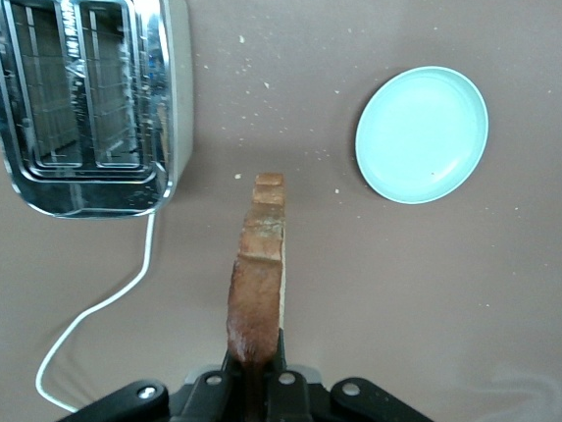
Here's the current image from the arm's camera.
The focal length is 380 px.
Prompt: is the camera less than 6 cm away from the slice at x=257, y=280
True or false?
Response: False

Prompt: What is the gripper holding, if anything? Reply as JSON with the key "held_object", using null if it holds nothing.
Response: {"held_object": "slice of bread"}

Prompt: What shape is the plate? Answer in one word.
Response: Round

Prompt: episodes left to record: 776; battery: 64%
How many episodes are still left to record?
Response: There are 776 episodes left to record.

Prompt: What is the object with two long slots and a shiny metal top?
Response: A two-slot toaster

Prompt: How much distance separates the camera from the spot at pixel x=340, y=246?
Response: About 62.0 cm

